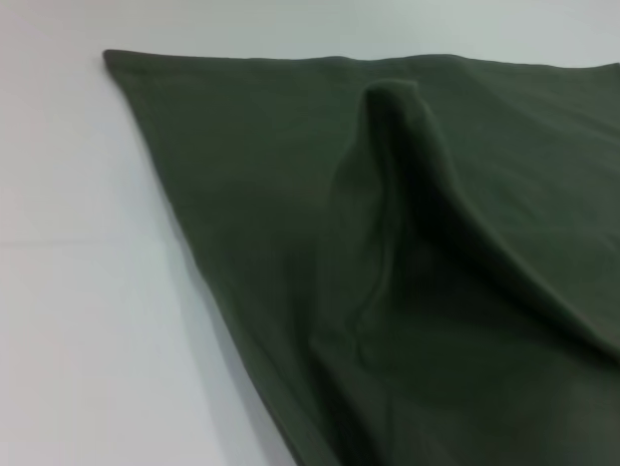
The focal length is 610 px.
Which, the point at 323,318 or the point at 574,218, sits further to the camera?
the point at 574,218

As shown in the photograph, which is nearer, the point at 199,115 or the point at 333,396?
the point at 333,396

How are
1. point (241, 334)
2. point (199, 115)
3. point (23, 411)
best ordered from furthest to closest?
point (199, 115) > point (241, 334) > point (23, 411)

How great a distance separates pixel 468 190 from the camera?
1.266 ft

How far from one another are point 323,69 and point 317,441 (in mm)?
329

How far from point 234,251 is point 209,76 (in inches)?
7.18

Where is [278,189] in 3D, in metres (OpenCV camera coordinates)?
(-0.018, -0.025, 0.343)

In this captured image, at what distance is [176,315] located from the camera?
0.843 feet

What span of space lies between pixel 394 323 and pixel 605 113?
1.201 ft

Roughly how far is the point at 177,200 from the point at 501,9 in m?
0.552

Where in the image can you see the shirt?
[408,195]

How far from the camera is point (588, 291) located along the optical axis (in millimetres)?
332

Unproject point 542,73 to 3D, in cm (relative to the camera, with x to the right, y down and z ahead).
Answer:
(21.8, -15.0, 58.0)

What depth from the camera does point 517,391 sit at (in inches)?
10.46

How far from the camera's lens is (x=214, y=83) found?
1.384 feet

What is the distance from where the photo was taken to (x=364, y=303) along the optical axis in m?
0.282

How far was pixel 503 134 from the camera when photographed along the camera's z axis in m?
0.459

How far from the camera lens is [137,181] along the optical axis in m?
0.322
